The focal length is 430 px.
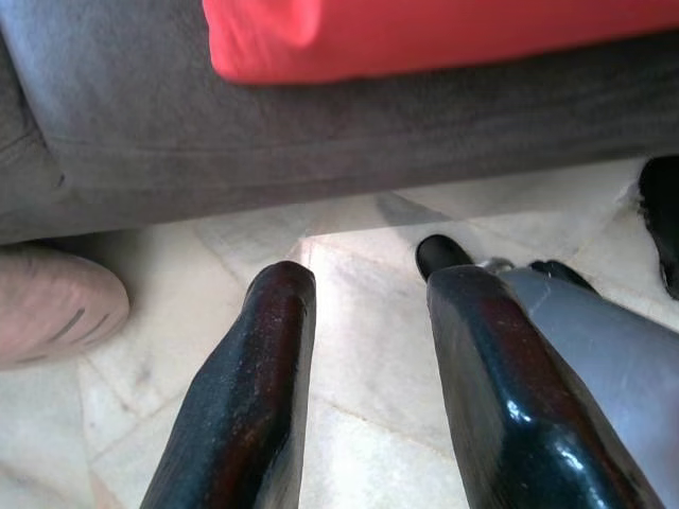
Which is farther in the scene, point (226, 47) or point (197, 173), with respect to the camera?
point (197, 173)

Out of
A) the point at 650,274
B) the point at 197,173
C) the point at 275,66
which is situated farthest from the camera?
the point at 650,274

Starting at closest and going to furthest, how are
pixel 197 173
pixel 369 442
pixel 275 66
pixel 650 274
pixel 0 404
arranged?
pixel 275 66, pixel 197 173, pixel 650 274, pixel 369 442, pixel 0 404

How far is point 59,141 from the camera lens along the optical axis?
287 millimetres

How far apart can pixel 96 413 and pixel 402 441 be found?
0.556m

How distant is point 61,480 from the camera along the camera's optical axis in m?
0.807

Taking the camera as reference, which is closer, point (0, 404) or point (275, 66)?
point (275, 66)

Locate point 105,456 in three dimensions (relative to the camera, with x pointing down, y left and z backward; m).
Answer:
(0.369, 0.432, -0.780)

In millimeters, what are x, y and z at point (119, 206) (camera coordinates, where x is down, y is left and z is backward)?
(-37, 173, -333)

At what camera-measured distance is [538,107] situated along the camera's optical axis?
0.242 metres

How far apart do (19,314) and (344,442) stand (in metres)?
0.481

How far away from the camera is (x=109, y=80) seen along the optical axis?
254mm

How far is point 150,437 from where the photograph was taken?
75.5 centimetres

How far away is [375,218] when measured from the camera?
2.148 feet

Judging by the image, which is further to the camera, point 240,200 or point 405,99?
point 240,200

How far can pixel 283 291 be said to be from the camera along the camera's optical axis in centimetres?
8.0

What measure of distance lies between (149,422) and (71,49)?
67.7 cm

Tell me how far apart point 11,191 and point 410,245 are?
0.476 meters

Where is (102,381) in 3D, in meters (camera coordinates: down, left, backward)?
(0.231, 0.435, -0.775)

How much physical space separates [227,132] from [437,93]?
0.412 feet

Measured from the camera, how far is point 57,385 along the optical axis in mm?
800

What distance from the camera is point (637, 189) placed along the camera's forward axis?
1.905ft
